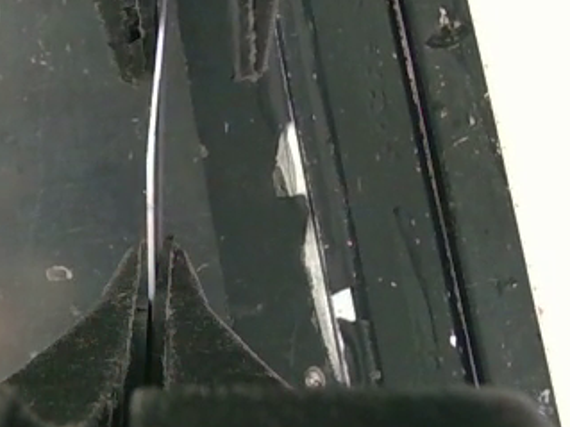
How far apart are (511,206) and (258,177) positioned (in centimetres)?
13.0

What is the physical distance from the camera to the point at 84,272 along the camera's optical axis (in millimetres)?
454

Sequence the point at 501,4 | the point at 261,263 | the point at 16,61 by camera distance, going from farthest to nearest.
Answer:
the point at 16,61 > the point at 261,263 > the point at 501,4

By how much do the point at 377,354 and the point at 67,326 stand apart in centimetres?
22.0

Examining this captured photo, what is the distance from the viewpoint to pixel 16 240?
19.24 inches

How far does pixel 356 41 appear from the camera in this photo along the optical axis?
1.171ft

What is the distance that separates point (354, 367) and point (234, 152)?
13.0 cm

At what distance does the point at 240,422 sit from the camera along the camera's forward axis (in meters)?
0.034

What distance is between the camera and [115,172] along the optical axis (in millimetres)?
438

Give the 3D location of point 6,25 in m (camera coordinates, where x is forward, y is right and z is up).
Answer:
(0.486, -0.204, 0.138)

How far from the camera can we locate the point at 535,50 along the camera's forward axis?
1.031 ft

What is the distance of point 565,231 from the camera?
313 mm

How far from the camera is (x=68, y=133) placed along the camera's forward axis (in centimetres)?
45.7

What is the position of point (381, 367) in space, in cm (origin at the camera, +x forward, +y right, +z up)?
(35.8, 4.6, -7.5)

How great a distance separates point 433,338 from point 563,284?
0.209 ft

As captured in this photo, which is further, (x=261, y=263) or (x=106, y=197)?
(x=106, y=197)

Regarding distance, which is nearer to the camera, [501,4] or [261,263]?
[501,4]

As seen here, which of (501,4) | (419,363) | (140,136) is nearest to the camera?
(501,4)

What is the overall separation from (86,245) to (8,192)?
0.294ft

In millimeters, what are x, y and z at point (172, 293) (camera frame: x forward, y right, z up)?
(111, -18, -13)

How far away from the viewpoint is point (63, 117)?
0.460m
